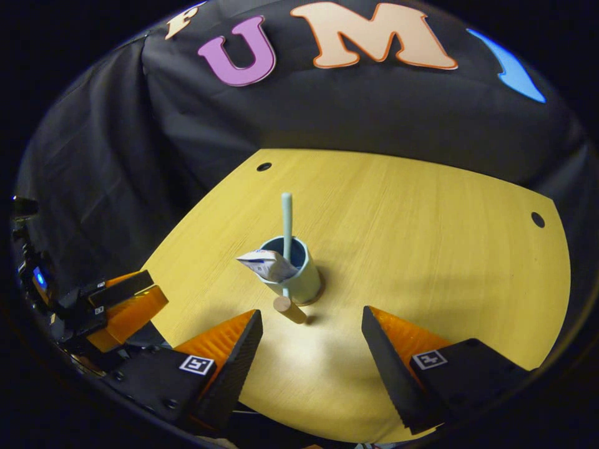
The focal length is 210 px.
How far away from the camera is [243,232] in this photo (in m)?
0.469

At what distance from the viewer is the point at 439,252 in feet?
0.972

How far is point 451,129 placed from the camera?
0.361 meters

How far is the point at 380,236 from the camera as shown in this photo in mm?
363

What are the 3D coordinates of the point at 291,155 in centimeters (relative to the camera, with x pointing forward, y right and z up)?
(70.2, -3.3, 29.0)

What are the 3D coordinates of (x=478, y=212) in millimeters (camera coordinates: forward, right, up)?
(318, 405, 36)

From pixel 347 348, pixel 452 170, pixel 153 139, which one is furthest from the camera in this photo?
pixel 153 139

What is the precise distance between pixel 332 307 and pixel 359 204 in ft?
0.863

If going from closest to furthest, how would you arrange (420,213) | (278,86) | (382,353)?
(382,353) < (420,213) < (278,86)

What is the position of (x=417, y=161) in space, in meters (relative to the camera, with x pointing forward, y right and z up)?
(0.502, 0.354, 0.220)

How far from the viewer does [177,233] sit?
0.539m

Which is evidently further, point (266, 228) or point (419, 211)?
point (266, 228)

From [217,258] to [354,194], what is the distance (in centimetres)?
36.8

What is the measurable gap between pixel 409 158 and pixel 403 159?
2.0 centimetres

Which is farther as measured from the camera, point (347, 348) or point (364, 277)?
point (364, 277)

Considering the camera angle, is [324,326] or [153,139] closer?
[324,326]

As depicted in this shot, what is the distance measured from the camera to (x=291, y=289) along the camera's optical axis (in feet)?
0.790

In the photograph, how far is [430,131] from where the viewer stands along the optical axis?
40.7 centimetres

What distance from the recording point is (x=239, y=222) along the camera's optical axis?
0.500m

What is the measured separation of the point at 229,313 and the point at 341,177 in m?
0.463

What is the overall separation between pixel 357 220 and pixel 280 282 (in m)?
0.250

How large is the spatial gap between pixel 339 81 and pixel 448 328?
0.671 meters

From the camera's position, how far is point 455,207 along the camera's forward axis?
1.144 feet
